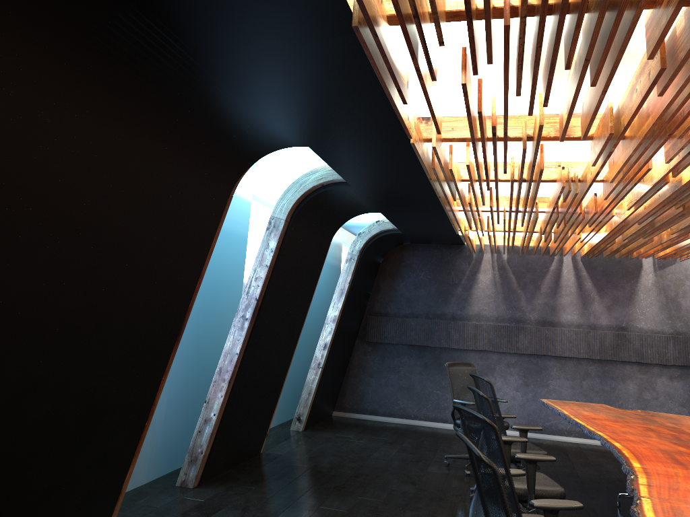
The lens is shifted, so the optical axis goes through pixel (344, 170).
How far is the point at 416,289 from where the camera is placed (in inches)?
414

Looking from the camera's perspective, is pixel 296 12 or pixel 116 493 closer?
pixel 296 12

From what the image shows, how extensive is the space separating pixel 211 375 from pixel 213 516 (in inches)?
87.3

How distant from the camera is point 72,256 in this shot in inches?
132

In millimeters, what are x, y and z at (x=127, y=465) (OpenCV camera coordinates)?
(-1647, 2235, 4465)

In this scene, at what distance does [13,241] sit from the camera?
294cm

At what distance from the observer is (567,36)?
8.83 ft

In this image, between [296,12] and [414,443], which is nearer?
[296,12]

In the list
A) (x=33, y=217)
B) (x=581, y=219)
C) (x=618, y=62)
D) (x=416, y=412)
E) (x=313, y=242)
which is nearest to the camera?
(x=618, y=62)

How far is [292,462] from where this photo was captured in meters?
6.94

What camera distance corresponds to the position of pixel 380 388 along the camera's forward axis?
1026cm

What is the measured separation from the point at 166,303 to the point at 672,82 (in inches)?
142

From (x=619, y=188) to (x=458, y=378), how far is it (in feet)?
11.9

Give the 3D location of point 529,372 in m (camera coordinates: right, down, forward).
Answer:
(3.04, 3.34, 9.74)

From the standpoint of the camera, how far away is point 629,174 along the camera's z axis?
4698 millimetres

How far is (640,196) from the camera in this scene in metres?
5.27

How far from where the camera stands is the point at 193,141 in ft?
13.4

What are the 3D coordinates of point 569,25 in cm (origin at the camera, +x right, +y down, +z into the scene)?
(99, -64, 261)

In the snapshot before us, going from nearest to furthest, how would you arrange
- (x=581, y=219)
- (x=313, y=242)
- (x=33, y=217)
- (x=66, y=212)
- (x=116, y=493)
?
(x=33, y=217)
(x=66, y=212)
(x=116, y=493)
(x=581, y=219)
(x=313, y=242)

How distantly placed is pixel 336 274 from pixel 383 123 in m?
8.67

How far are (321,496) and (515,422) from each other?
4988 millimetres

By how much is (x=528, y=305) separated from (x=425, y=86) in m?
7.89

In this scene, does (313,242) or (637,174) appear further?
(313,242)
